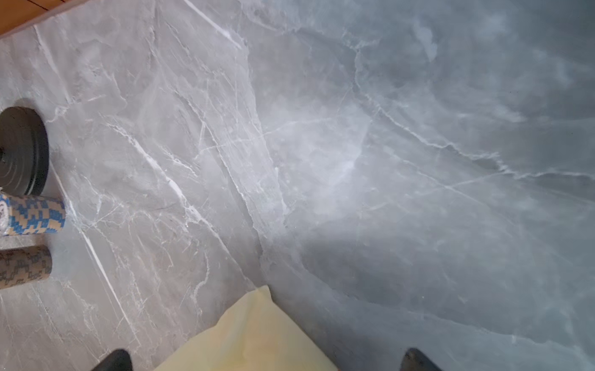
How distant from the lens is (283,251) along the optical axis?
201mm

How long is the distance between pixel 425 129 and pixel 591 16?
0.079m

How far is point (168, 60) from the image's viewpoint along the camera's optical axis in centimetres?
24.4

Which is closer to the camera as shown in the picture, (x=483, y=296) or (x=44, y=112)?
(x=483, y=296)

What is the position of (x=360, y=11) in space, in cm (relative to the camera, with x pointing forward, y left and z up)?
(18.9, -3.7, 10.1)

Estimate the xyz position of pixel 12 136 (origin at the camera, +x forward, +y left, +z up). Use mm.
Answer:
(305, 339, 56)

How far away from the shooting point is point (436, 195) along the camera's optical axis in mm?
171

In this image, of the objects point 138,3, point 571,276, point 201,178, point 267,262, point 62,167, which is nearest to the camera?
point 571,276

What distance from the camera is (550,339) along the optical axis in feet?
0.498

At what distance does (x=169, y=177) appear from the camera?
24.0cm

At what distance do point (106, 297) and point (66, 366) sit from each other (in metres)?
0.113

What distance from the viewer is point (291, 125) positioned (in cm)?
20.2

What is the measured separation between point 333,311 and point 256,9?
209 mm

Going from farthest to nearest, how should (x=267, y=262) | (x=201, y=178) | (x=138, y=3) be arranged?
1. (x=138, y=3)
2. (x=201, y=178)
3. (x=267, y=262)

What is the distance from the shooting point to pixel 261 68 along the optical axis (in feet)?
0.695

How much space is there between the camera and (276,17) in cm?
20.9

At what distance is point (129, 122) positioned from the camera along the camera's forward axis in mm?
260

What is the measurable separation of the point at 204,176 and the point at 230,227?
4.5 cm

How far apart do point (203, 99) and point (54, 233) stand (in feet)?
0.814

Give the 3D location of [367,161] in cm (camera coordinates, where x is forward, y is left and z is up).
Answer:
(18.4, -4.2, 1.3)

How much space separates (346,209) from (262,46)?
126 mm

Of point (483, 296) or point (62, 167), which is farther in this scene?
point (62, 167)
